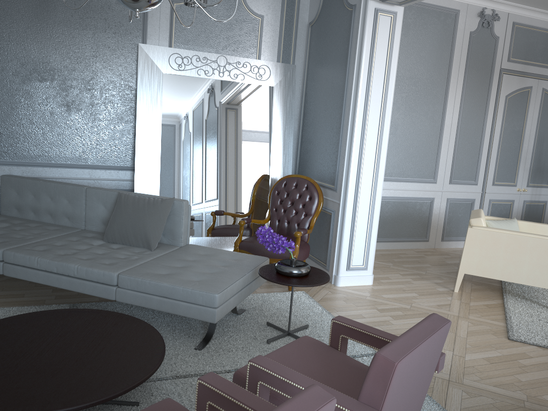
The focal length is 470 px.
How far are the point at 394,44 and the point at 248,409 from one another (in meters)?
3.07

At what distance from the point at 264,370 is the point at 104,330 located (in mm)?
999

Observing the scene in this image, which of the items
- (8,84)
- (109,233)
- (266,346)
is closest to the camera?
(266,346)

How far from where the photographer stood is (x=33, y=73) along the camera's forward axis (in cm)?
366

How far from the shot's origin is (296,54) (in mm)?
4402

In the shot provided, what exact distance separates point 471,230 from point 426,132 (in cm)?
160

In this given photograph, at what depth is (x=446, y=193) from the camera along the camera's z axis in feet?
17.5

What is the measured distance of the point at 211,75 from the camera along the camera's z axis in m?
4.08

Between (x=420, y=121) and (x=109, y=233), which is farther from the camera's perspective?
(x=420, y=121)

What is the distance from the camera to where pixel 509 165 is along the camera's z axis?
18.4ft

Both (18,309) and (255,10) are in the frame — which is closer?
(18,309)

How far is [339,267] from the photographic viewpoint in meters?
3.78

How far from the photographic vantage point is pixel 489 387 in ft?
7.90

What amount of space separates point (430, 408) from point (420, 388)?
71 centimetres

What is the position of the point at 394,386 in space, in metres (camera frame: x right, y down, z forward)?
(0.33, 0.52, 1.31)

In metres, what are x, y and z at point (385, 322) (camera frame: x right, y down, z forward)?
(0.74, 0.83, 3.13)

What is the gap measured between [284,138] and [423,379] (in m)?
3.05

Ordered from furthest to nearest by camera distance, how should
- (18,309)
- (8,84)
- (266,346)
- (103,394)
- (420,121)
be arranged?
(420,121) → (8,84) → (18,309) → (266,346) → (103,394)

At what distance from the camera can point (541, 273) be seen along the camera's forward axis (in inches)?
143

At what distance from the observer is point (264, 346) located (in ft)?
8.62

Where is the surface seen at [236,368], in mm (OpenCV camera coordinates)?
(-186, 854, 2367)

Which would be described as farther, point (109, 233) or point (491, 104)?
point (491, 104)

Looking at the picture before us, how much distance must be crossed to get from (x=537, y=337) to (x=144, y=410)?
106 inches
